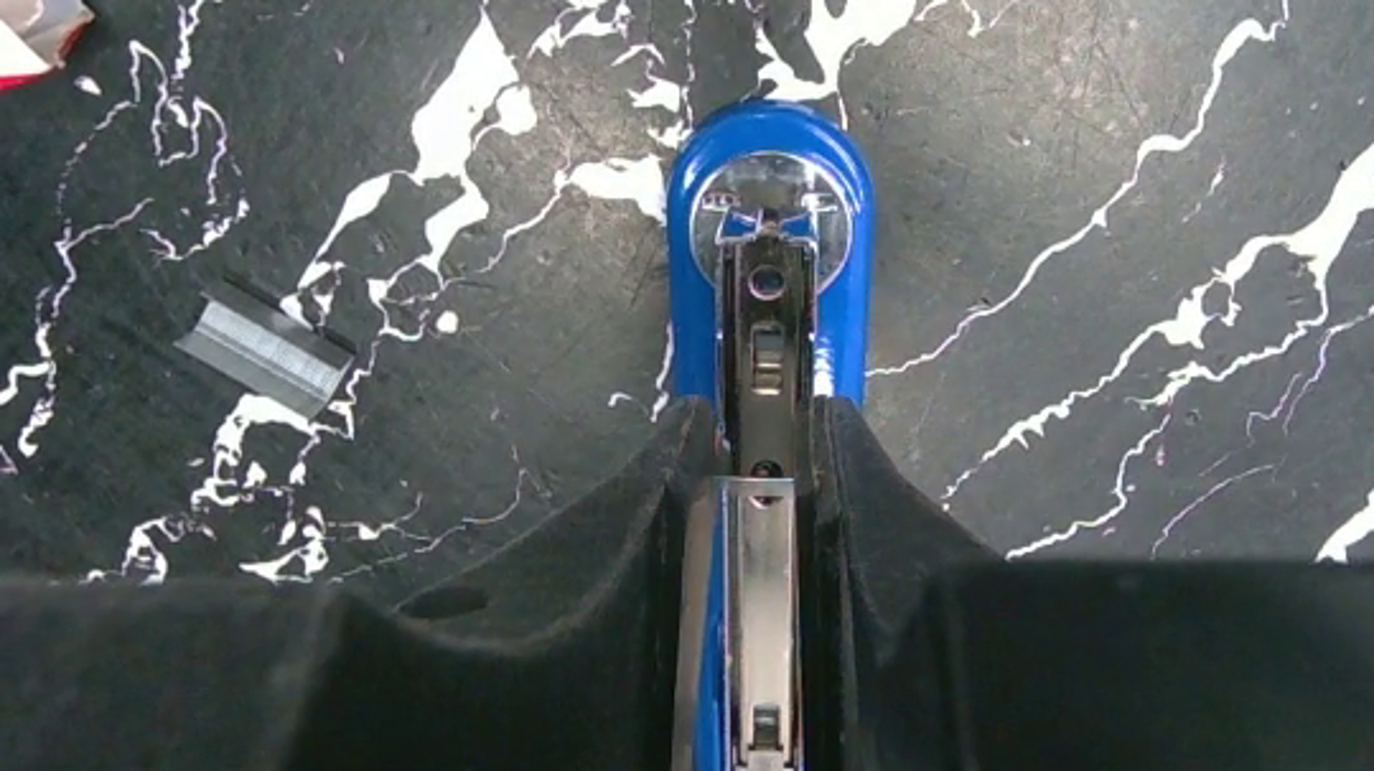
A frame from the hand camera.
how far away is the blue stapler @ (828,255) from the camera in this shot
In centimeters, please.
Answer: 18.1 centimeters.
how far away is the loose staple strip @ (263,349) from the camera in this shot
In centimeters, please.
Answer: 19.0 centimeters.
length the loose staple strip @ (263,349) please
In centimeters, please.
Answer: 2.8 centimeters.
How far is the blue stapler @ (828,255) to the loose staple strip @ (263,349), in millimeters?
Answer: 110 millimeters.
